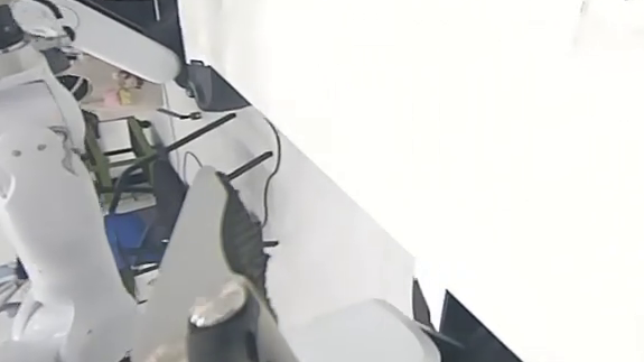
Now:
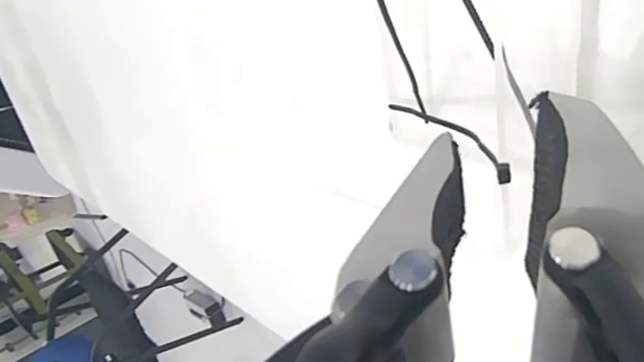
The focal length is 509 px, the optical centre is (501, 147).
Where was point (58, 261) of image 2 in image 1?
[131, 148]
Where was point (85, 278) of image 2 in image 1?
[152, 168]
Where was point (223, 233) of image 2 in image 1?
[348, 108]
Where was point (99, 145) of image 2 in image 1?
[248, 12]
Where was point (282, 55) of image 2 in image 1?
out of view
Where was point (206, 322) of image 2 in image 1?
hidden
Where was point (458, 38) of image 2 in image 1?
out of view
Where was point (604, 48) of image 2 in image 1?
out of view
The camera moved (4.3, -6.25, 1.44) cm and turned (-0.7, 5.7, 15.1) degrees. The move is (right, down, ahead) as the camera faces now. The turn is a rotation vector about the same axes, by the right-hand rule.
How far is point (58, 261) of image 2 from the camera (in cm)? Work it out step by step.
Same point in image 1: (131, 148)
Lens distortion: too large to triangulate
Depth by eye ≈ 396.1 cm
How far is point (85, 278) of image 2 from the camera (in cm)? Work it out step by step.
Same point in image 1: (152, 168)
Lens distortion: too large to triangulate
Depth by eye ≈ 232.9 cm
